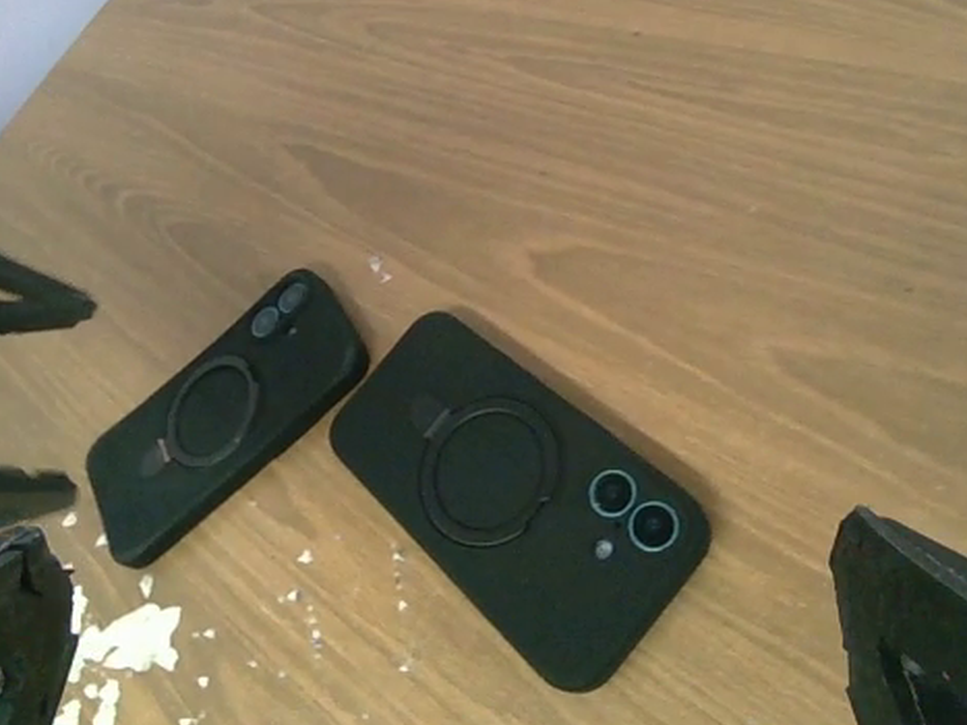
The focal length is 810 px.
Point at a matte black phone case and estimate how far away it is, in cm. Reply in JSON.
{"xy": [572, 610], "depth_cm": 26.0}
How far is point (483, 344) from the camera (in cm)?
32.4
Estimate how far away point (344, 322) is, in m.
0.37
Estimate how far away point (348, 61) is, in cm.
48.2
